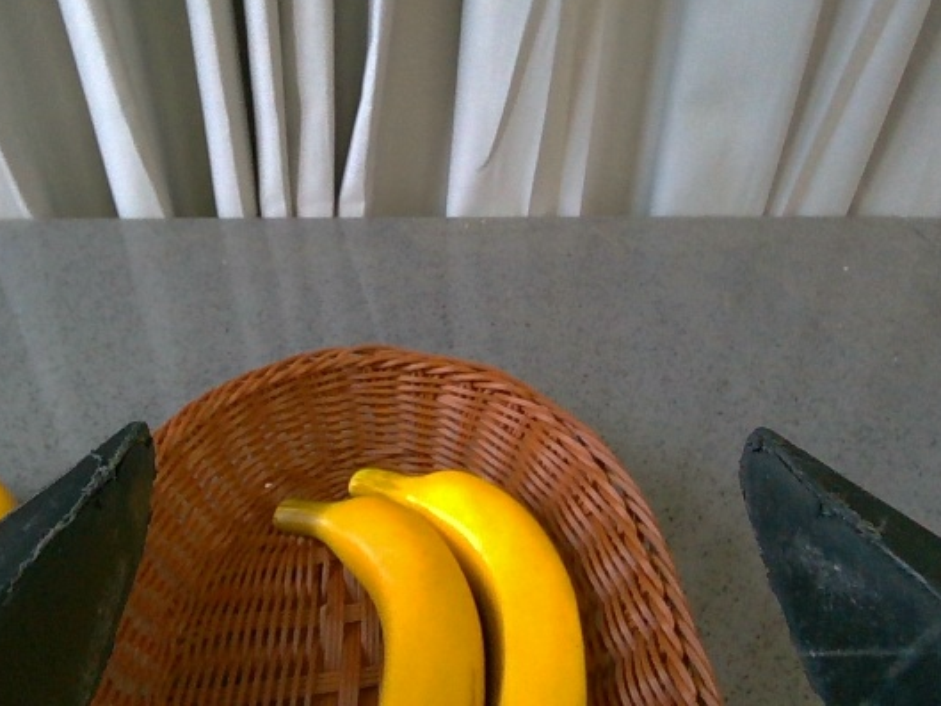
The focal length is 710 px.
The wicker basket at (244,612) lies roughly 264 mm from the fingertips.
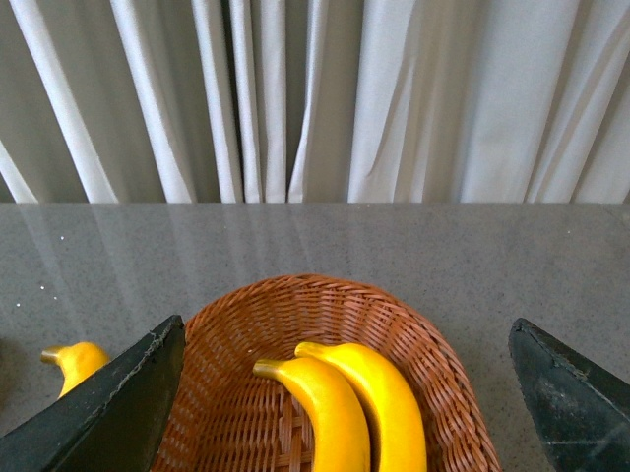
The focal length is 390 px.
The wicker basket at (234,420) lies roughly 265 mm from the fingertips.
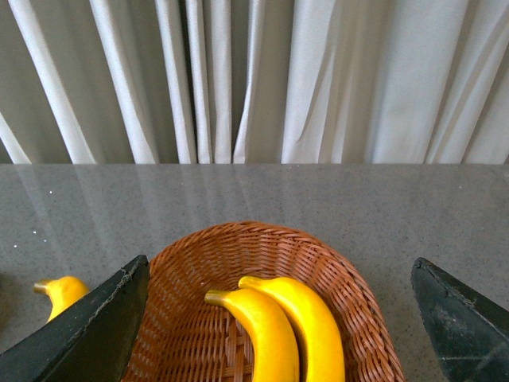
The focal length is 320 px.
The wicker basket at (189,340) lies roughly 265 mm from the fingertips.
